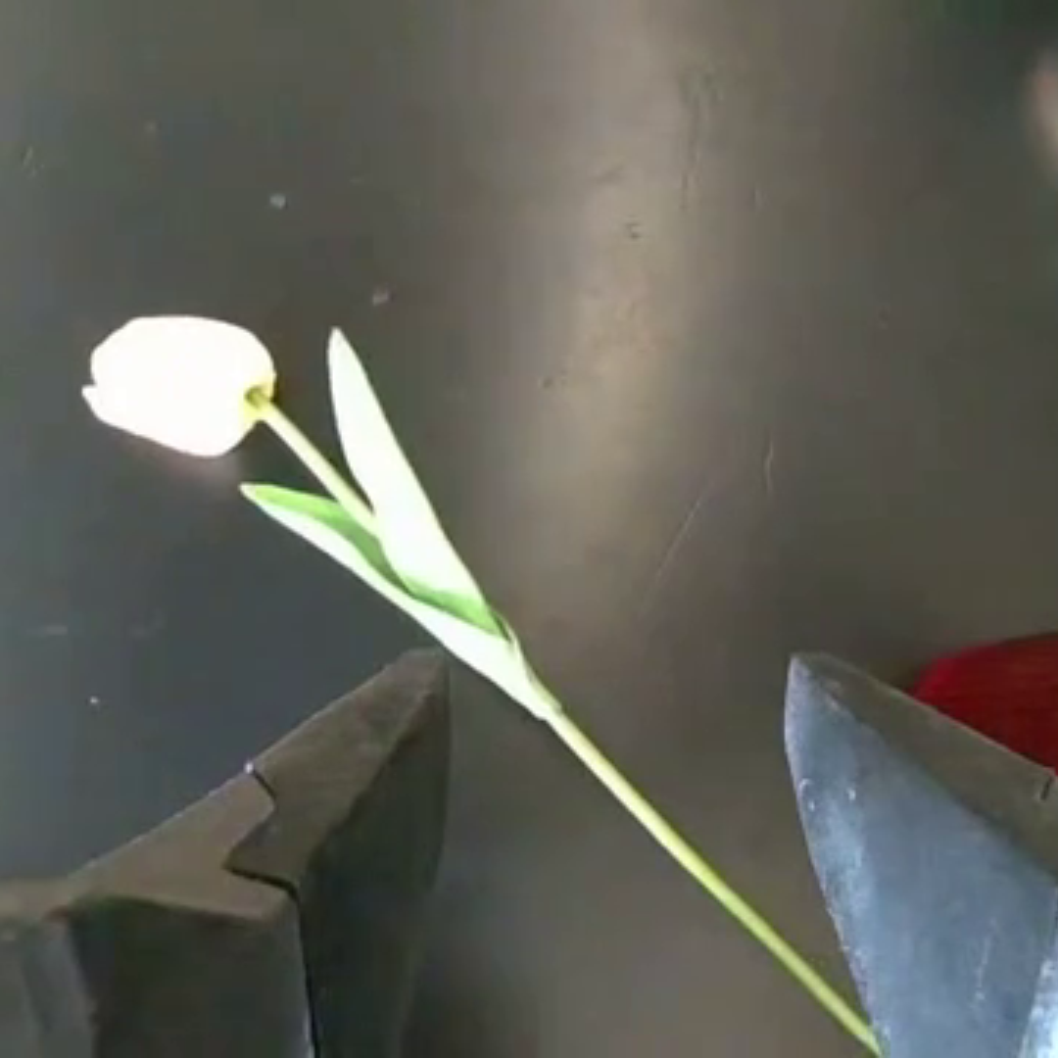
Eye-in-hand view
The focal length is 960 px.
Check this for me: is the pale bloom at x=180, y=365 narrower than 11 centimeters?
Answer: Yes
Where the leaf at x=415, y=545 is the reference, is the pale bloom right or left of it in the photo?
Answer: Left
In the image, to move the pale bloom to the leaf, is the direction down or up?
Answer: Down
